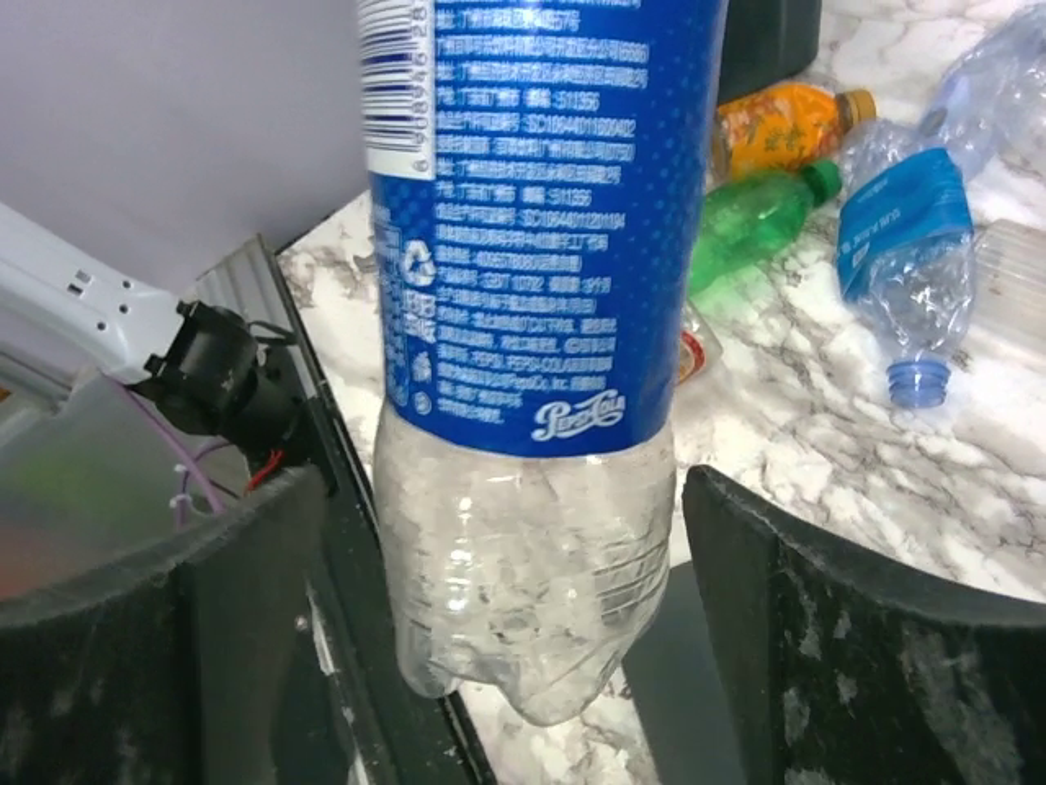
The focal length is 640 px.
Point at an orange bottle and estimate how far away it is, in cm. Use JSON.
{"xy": [786, 126], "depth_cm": 47.1}
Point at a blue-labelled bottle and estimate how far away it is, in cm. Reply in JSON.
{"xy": [906, 262], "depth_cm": 38.5}
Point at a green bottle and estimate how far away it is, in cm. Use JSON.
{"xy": [754, 216], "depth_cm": 44.4}
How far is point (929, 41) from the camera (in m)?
0.526
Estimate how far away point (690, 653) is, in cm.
34.8
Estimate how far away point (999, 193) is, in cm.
43.6
